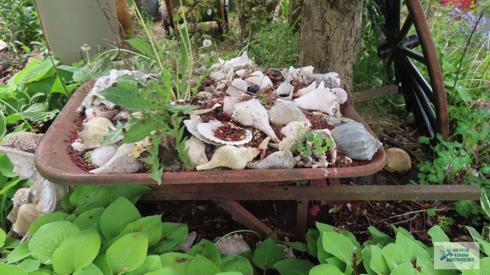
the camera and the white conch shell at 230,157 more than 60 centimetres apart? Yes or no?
Yes
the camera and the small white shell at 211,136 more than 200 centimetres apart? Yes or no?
No
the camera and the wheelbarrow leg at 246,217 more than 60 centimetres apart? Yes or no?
Yes
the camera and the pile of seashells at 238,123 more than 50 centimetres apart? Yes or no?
Yes
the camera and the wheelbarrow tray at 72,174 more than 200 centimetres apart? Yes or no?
No
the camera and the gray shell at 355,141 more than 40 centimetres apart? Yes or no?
Yes
